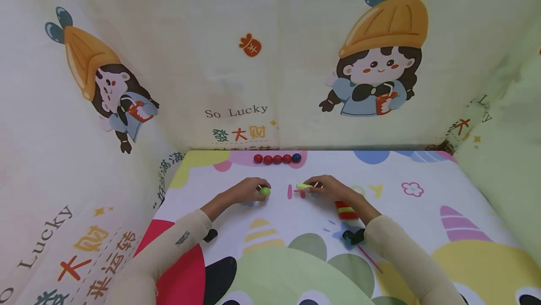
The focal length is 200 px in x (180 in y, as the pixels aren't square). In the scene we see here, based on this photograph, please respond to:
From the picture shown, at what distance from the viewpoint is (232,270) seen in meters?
0.480

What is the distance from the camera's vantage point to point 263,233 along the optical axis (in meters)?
0.554

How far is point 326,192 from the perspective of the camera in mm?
506

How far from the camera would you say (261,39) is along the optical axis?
1.668ft

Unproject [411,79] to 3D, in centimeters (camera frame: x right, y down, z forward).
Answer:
(41.3, -24.0, 57.6)

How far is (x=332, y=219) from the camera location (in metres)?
0.565

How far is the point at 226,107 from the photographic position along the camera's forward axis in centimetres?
64.3

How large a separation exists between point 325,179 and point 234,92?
1.317 ft

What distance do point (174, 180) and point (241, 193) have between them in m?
0.339

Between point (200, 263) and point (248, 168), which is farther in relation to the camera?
point (248, 168)

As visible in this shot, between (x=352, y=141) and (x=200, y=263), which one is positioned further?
(x=352, y=141)

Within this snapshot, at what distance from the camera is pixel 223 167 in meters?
0.726

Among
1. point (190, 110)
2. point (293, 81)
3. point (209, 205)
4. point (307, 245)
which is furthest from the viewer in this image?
point (190, 110)

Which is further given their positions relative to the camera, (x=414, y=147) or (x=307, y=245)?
(x=414, y=147)

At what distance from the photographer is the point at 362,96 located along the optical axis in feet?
1.988

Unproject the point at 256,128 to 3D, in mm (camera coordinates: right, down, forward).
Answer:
(-54, -99, 726)

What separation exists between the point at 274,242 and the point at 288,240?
0.038 meters

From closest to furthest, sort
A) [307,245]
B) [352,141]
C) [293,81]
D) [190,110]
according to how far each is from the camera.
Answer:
[307,245] → [293,81] → [190,110] → [352,141]

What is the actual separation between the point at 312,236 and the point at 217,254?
25.9cm

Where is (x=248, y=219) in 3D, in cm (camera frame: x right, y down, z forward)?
(-7.0, 22.5, 58.6)

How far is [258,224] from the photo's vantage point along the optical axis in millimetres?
573

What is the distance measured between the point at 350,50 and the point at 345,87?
0.109 m

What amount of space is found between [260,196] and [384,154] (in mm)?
491
